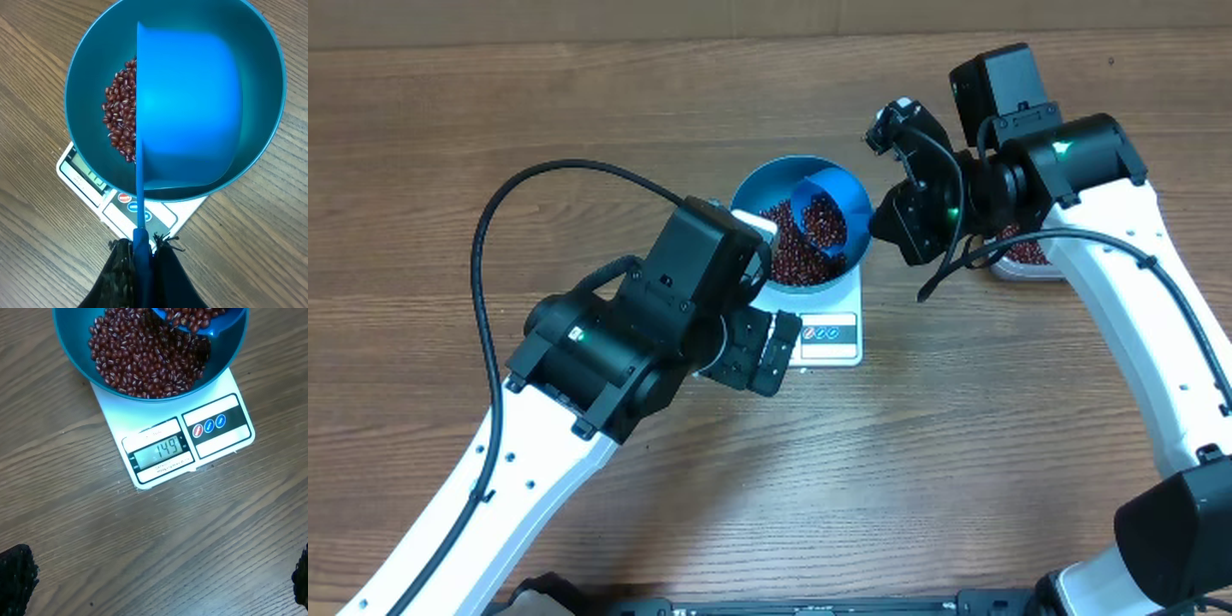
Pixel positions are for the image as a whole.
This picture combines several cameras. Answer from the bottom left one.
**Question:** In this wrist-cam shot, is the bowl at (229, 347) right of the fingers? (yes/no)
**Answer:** Yes.

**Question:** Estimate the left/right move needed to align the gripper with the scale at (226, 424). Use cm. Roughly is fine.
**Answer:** 6 centimetres to the right.

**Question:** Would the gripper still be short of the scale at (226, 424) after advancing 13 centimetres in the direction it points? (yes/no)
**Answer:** Yes.

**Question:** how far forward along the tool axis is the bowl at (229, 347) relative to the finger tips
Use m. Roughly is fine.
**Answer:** 0.21 metres.

